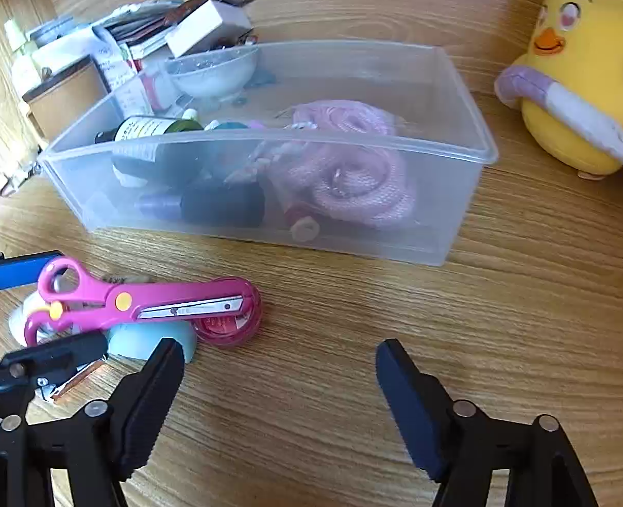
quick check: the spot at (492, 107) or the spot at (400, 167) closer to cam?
the spot at (400, 167)
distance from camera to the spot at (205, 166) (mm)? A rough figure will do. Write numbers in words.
one hundred thirty-nine millimetres
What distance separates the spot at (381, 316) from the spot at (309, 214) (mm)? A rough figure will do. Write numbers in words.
sixty millimetres
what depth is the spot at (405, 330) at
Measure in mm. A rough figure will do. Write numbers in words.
one hundred forty-one millimetres
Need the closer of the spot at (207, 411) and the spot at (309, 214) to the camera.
the spot at (207, 411)
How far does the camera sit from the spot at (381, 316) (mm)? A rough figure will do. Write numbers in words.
one hundred forty-seven millimetres
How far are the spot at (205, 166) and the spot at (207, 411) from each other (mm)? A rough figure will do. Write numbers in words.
one hundred thirteen millimetres
